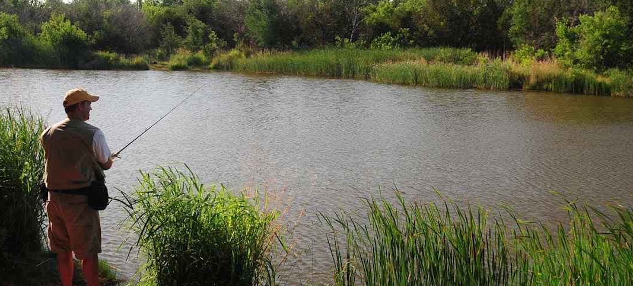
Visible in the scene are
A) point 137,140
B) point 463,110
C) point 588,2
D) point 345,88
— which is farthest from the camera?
point 588,2

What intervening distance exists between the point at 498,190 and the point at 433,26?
112 ft

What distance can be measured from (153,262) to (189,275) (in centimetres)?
38

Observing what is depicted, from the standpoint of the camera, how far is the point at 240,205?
4.98 metres

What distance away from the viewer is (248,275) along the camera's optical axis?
15.2 feet

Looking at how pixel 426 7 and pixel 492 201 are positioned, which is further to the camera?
pixel 426 7

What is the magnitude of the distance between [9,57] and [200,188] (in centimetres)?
3548

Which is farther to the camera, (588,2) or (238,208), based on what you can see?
(588,2)

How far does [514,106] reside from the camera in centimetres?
2036

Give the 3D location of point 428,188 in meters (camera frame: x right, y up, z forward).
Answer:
(1.67, -0.68, 9.55)

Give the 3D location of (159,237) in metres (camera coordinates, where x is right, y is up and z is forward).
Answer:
(-1.16, -0.70, 4.66)

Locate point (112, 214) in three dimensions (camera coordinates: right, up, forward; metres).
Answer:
(-2.46, -0.86, 7.53)

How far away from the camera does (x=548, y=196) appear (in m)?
9.36

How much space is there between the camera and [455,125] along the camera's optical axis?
53.0ft

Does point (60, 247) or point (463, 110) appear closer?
point (60, 247)

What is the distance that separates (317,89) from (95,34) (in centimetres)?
2180

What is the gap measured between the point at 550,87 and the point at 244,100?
515 inches

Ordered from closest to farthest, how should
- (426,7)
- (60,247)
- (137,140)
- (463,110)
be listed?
1. (60,247)
2. (137,140)
3. (463,110)
4. (426,7)

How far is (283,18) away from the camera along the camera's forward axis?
1784 inches

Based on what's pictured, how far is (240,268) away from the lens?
15.3ft

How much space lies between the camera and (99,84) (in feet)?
82.9

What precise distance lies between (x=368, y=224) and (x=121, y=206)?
304 centimetres

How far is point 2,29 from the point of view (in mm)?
37689
